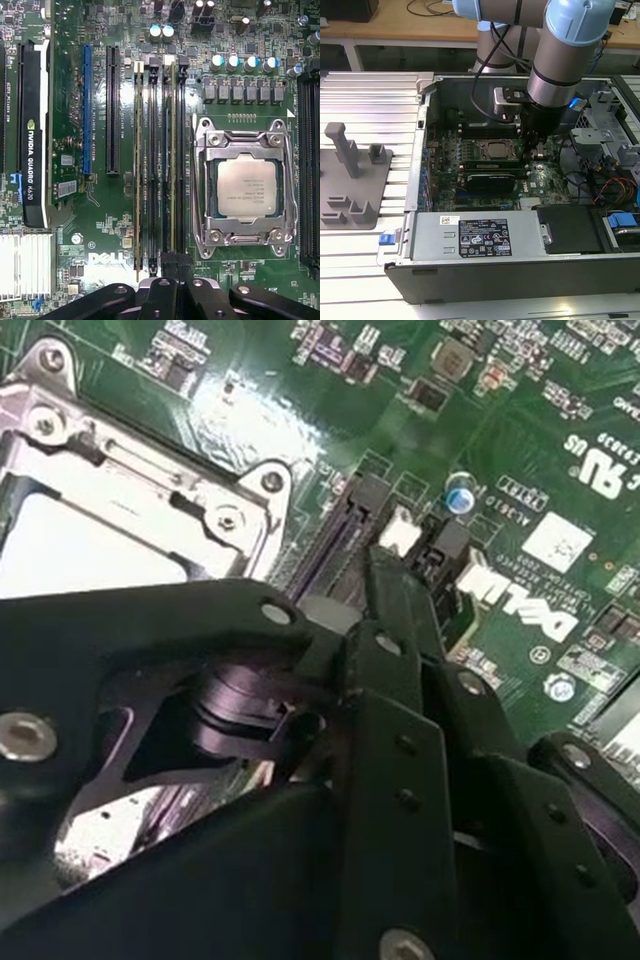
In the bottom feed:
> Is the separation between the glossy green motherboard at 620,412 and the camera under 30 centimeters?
Yes
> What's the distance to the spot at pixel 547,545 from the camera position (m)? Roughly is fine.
That's 0.18 meters.
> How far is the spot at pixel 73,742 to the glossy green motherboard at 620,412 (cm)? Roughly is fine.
~14 centimeters
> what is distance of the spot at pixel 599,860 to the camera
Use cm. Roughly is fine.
It's 9 centimeters away.
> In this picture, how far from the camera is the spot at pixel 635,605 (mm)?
It's roughly 187 millimeters from the lens.
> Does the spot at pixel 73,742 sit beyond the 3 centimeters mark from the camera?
Yes
